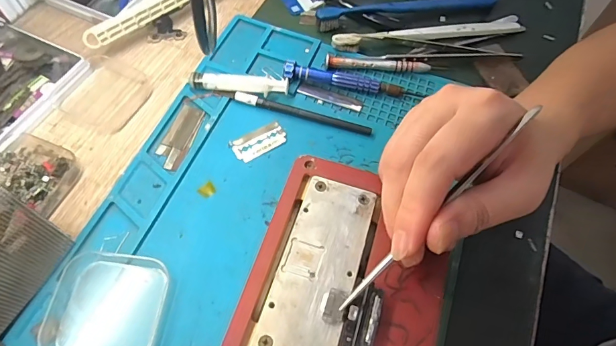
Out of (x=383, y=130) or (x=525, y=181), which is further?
(x=383, y=130)

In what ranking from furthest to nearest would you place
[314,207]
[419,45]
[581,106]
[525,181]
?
[419,45], [581,106], [314,207], [525,181]

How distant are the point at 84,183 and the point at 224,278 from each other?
133mm

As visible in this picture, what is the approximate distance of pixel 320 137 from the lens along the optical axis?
12.67 inches

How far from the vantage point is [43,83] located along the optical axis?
339 mm

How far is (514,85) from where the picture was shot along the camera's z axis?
1.152 feet

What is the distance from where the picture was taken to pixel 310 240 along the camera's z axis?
0.720ft

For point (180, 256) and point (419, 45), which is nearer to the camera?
point (180, 256)

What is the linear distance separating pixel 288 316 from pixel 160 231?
126mm

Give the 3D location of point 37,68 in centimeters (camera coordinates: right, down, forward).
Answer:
(-23.5, -9.1, 34.9)

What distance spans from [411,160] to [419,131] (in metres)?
0.018

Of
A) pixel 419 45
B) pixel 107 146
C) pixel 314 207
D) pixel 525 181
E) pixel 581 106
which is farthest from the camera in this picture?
pixel 419 45

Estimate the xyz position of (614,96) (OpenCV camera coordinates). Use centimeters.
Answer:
(22.3, -5.6, 28.2)

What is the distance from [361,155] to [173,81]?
0.175 metres

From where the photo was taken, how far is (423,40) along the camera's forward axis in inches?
14.36

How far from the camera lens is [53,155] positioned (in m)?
0.314

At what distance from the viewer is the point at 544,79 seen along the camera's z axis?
0.951 ft

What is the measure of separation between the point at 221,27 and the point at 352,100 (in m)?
0.154

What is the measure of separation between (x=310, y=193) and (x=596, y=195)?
117.1cm

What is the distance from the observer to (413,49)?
0.366m

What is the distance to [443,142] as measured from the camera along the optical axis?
0.182 meters

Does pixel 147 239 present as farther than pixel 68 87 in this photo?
No

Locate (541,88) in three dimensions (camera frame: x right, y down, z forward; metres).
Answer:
(0.168, -0.061, 0.280)
